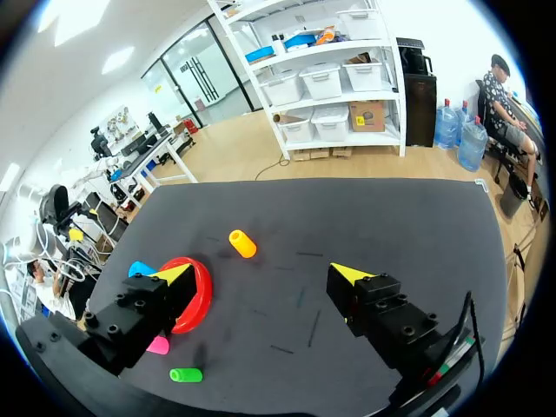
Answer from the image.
Relative to the camera, pixel column 314, row 186 sits at a depth of 15.6 inches.
The camera sees pixel column 148, row 256 at a depth of 17.8 inches.
The depth of pixel column 367, row 146 is 56.3 inches.
The z-distance from the camera to pixel column 189, row 158 is 116.8 inches.
The estimated depth of pixel column 168, row 171 from the camera is 119.4 inches.
Pixel column 369, row 115 lies at a distance from pixel column 342, row 218 of about 53.0 inches.
Along the camera's viewing axis, pixel column 369, row 115 is 47.2 inches out.
